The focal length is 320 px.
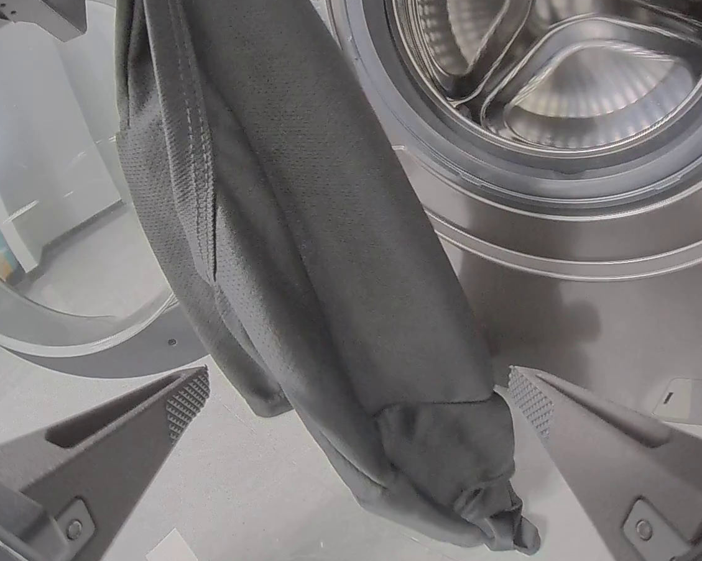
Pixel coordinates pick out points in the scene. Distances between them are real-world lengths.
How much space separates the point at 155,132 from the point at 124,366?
30.5 cm

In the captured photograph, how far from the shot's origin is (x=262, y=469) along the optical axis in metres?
0.47

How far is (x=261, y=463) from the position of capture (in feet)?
1.58

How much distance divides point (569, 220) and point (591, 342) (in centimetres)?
14.5

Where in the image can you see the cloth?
(303,230)

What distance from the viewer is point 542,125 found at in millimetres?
418

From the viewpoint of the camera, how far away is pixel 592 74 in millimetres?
328

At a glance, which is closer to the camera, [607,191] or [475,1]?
[607,191]

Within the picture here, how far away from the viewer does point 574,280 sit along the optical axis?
0.26 meters

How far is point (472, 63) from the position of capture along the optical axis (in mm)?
428

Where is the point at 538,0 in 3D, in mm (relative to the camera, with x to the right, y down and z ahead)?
(265, -370, 294)

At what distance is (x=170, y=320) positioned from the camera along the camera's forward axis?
0.958 ft

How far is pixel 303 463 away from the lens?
0.47m

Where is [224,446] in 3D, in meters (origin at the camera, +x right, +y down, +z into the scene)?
(-0.214, 0.295, 0.524)

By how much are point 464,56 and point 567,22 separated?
0.18 m

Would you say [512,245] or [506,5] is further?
[506,5]

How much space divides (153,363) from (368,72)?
36.4cm

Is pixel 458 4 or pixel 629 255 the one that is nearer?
pixel 629 255
